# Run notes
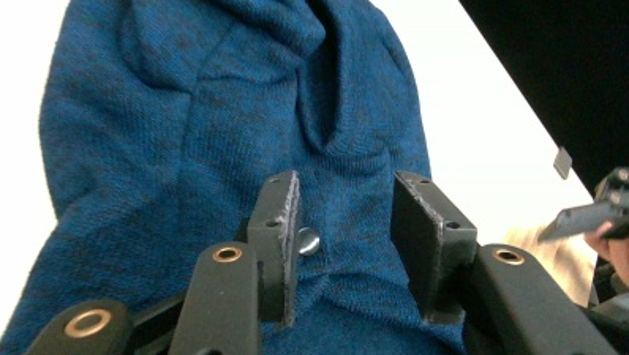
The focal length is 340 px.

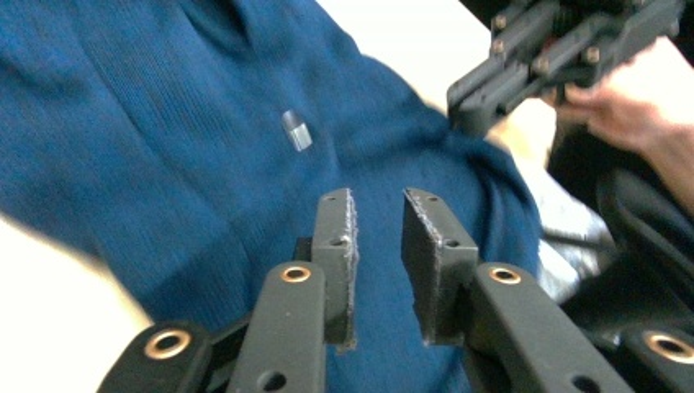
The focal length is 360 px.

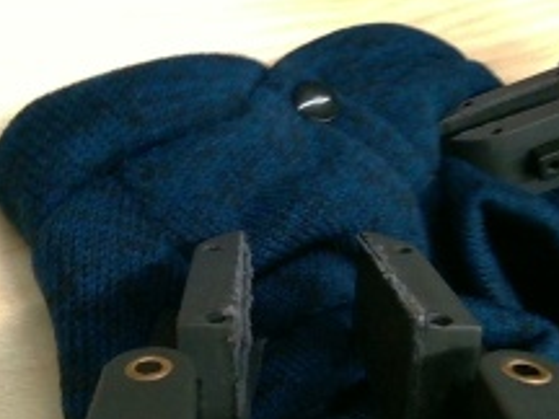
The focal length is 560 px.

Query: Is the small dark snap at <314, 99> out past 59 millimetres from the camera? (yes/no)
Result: yes
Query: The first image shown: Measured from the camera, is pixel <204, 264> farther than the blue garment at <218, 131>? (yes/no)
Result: no
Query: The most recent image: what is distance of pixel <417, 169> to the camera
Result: 146 millimetres
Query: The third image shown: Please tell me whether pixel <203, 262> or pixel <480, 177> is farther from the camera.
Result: pixel <480, 177>
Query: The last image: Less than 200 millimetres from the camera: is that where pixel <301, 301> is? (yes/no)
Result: yes
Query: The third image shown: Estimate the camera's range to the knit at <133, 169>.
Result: 96 millimetres
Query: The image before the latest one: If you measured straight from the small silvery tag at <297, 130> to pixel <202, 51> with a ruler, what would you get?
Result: 64 millimetres
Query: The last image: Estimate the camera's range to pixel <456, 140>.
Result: 163 millimetres
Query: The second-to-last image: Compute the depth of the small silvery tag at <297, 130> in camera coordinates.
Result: 196 millimetres
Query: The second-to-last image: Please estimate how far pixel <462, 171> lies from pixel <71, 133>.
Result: 219 millimetres
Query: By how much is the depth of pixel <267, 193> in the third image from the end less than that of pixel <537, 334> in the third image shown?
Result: 29 millimetres
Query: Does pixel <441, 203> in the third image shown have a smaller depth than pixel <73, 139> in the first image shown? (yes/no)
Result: no
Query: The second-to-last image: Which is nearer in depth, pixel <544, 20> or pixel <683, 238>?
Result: pixel <544, 20>
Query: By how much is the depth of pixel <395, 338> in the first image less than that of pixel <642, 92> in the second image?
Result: 40 millimetres
